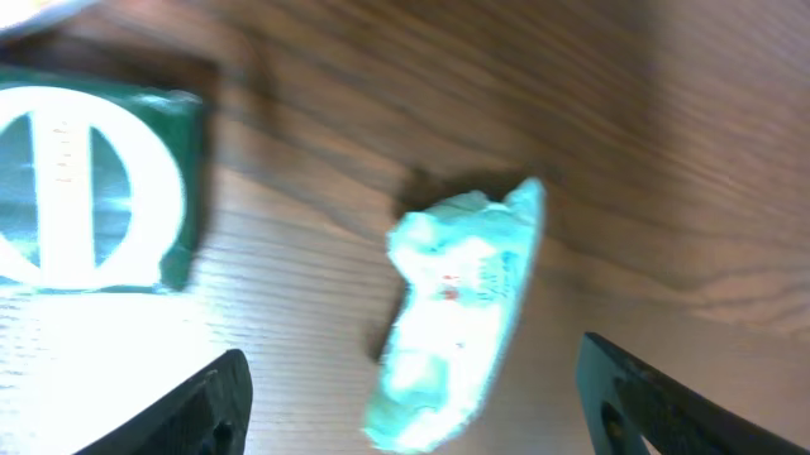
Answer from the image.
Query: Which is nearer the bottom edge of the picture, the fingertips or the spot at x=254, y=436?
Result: The spot at x=254, y=436 is nearer the bottom of the picture than the fingertips.
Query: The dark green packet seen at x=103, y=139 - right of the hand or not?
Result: no
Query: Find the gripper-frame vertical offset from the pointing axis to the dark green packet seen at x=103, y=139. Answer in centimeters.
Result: Move 4.6 centimeters up.
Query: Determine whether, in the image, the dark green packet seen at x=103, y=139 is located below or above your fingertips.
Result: The dark green packet seen at x=103, y=139 appears above the fingertips in the image.
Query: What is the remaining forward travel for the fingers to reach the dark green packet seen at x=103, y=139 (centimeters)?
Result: About 3.8 centimeters, forward only.
